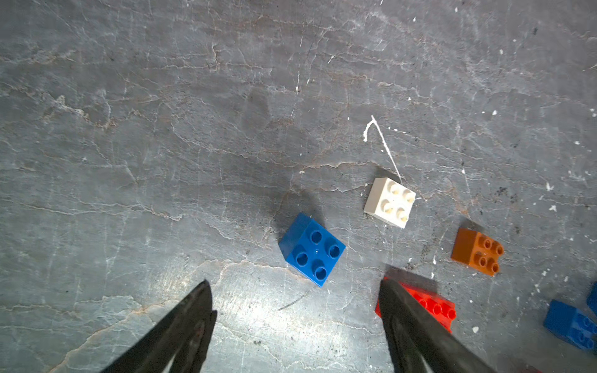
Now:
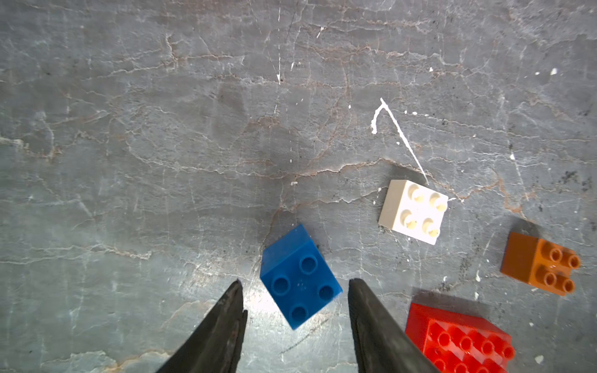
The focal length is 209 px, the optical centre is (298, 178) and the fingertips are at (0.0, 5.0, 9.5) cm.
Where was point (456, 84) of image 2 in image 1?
[427, 112]
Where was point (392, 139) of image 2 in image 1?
[378, 147]
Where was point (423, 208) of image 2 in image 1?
[398, 199]
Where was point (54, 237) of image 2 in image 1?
[100, 194]
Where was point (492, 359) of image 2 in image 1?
[440, 320]
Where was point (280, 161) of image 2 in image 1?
[292, 153]
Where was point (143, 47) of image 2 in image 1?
[193, 50]
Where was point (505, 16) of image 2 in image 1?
[463, 67]
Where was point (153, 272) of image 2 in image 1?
[181, 232]
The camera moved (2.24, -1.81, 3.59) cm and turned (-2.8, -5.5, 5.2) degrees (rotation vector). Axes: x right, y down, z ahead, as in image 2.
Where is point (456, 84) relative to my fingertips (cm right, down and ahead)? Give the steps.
In image 1: (427, 112)
Lens distortion: small
Corrected for the turn = (427, 112) rotated by (2.8, 5.5, -5.2) degrees = (452, 82)
Shift in x = 452 - 456 = -4 px, too small to triangulate
Depth by eye ~ 16.0 cm
Right of the camera ~ 12.2 cm
Down from the camera ~ -6.8 cm
From the fingertips = (right, down, depth) - fingertips = (12.2, -6.8, 16.0) - (0.0, 5.0, 9.5) = (12.2, -11.8, 6.5) cm
Between the fingers? no
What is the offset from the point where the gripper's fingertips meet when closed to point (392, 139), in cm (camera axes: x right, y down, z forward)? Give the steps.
In image 1: (378, 147)
Lens distortion: small
Corrected for the turn = (378, 147) rotated by (2.8, 5.5, -5.2) degrees = (399, 126)
Shift in y = 126 - 139 = -13 px
Pixels from centre = 126 - 178 = -52 px
Depth = (focal length * move down - pixels from centre * move ahead) / shift = (209 * (-1.81) - (-52) * 3.59) / (-13) = (-378.29 - (-186.68)) / (-13) = -191.61 / (-13) = 14.7 cm
Right of the camera ~ 6.7 cm
Down from the camera ~ -2.6 cm
From the fingertips = (right, down, depth) - fingertips = (6.7, -2.6, 14.7) - (0.0, 5.0, 9.5) = (6.7, -7.6, 5.2) cm
Between the fingers? no
